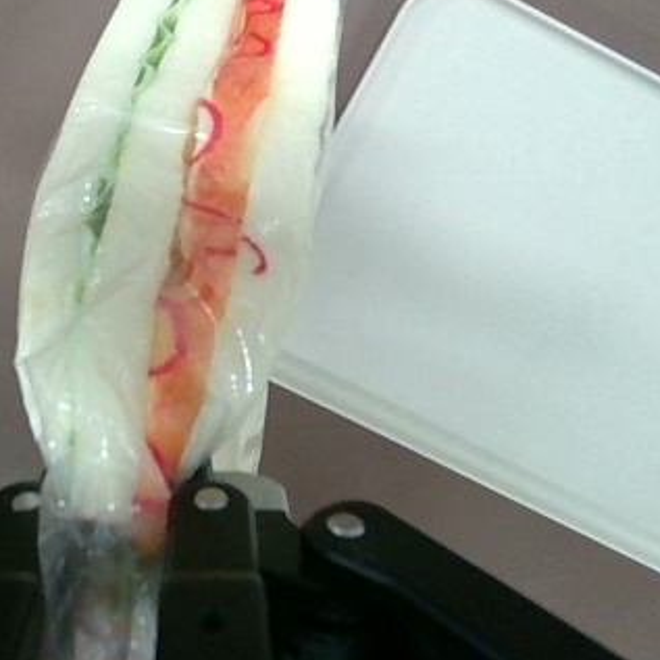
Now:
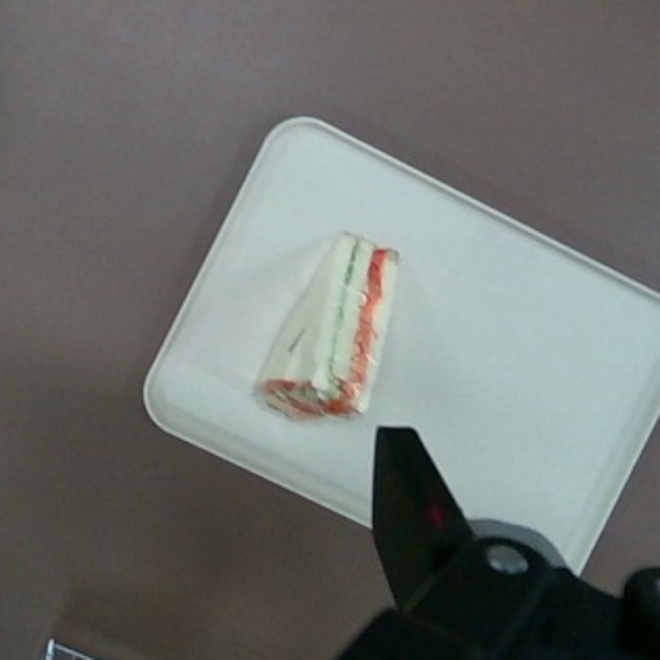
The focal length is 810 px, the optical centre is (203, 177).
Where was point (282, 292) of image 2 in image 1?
[412, 208]
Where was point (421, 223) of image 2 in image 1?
[610, 122]
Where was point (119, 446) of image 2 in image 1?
hidden
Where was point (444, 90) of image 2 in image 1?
out of view
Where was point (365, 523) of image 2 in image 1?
[499, 484]
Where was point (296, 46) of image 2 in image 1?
out of view
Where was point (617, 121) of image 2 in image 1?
out of view
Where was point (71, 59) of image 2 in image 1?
out of view
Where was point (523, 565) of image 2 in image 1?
on the gripper
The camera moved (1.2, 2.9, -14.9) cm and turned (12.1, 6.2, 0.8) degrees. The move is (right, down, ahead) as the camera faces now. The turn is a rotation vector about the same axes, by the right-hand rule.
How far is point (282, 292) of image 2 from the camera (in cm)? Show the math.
Same point in image 1: (412, 208)
Lens distortion: small
With the camera's turn undone = (412, 208) rotated by (-12.1, -6.2, -0.8) degrees = (327, 378)
Parallax in y = 378 - 292 = 86 px
Pixels from centre = 378 - 177 = 201 px
Depth = (focal length × move down - pixels from centre × move ahead) / parallax = (810 × 2.9 - 201 × (-14.9)) / 86 = (2349 - (-2994.9)) / 86 = 5343.9 / 86 = 62.1 cm
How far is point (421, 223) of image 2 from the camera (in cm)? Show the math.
Same point in image 1: (610, 122)
Lens distortion: small
With the camera's turn undone = (610, 122) rotated by (-12.1, -6.2, -0.8) degrees = (508, 288)
Parallax in x = 508 - 421 = 87 px
Pixels from centre = 508 - 203 = 305 px
Depth = (focal length × move right - pixels from centre × move ahead) / parallax = (810 × 1.2 - 305 × (-14.9)) / 87 = (972 - (-4544.5)) / 87 = 5516.5 / 87 = 63.4 cm
